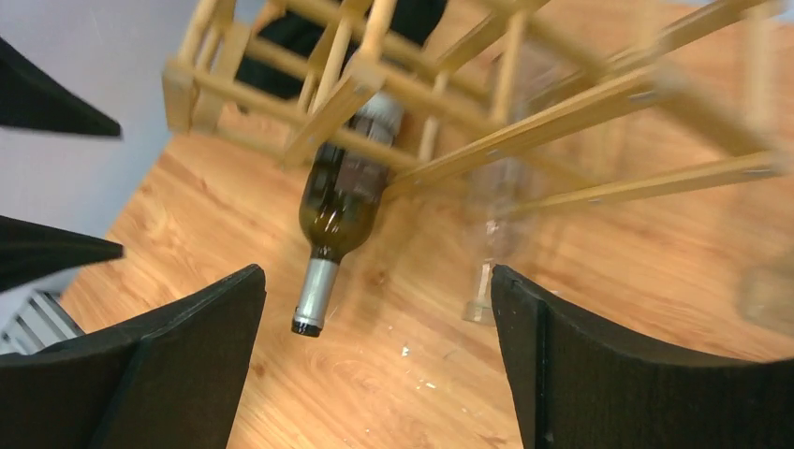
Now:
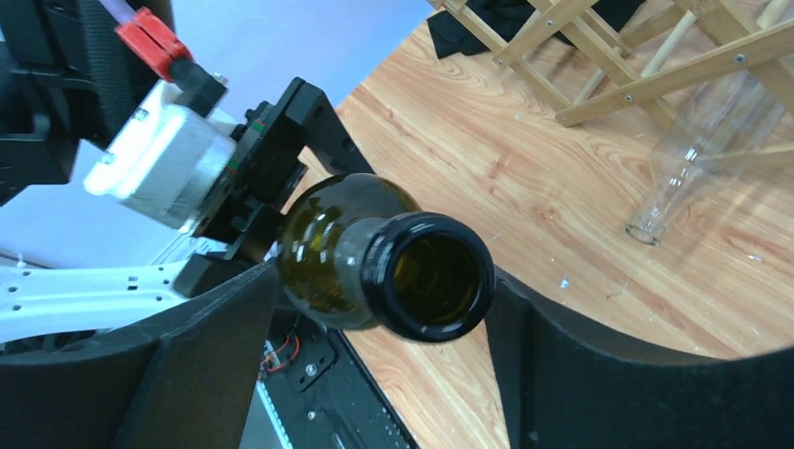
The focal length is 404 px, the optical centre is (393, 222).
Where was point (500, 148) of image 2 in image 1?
hidden
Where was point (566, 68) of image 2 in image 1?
hidden
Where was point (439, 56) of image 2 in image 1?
[243, 109]
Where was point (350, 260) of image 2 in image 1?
moved
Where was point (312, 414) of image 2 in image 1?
out of view
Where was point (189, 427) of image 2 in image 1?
on the gripper
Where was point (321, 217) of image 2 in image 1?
moved
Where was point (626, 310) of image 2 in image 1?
[464, 368]
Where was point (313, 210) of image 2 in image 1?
moved
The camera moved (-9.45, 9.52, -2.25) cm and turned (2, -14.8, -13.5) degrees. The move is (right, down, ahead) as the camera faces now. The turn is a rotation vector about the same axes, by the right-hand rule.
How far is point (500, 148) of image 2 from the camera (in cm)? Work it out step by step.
Match in image 1: hidden, so can't triangulate
Depth by eye ≈ 52.3 cm
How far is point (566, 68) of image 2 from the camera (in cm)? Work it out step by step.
Match in image 1: hidden, so can't triangulate
Depth by eye ≈ 53.1 cm
